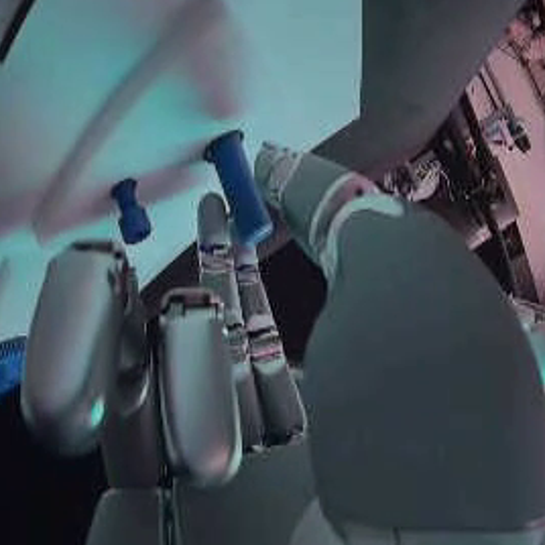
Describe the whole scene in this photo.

A grey robotic hand with jointed fingers reaches up towards a pale surface lit with a teal tint. Blue parts are visible near the fingers, and a dim, cluttered area can be seen in the background on the right.

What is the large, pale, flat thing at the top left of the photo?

A pale panel or tabletop

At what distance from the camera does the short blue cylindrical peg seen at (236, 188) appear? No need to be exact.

about 121 millimetres

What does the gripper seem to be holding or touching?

A blue cylindrical peg

